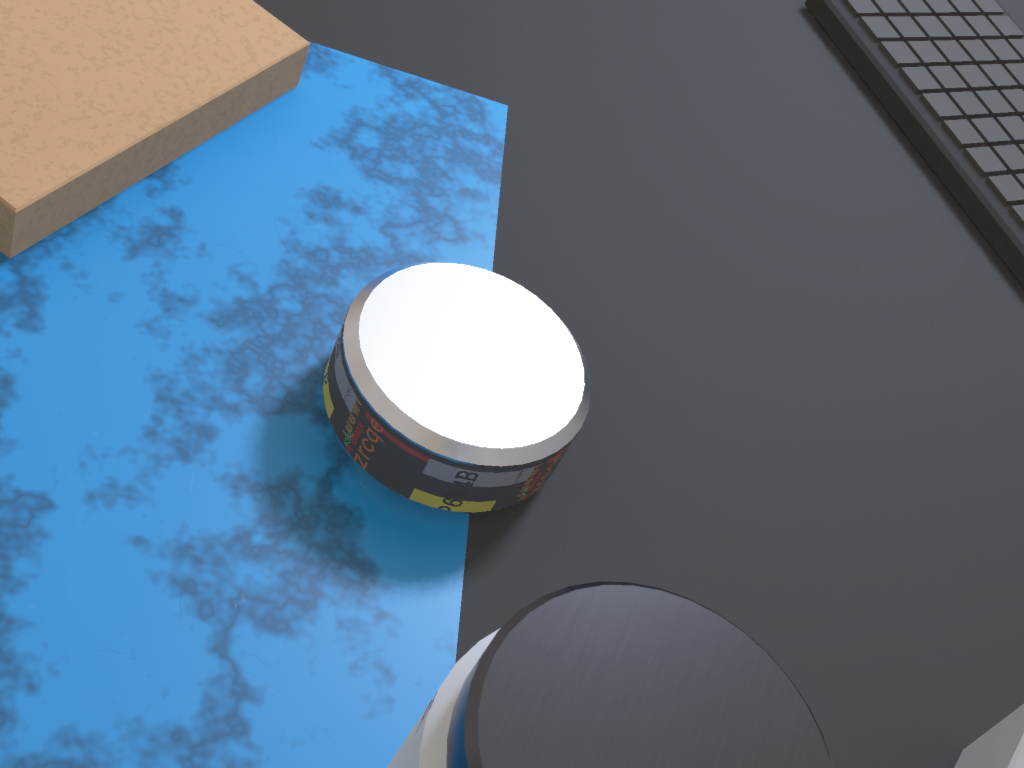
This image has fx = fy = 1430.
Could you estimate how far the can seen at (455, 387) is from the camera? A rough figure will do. 0.45m.
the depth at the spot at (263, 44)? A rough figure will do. 0.54m.
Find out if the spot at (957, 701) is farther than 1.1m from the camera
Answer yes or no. No.
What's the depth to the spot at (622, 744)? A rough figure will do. 0.27m.
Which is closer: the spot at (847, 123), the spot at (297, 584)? The spot at (297, 584).
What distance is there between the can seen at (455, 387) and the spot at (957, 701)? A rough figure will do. 0.20m.
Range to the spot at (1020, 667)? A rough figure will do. 0.51m.
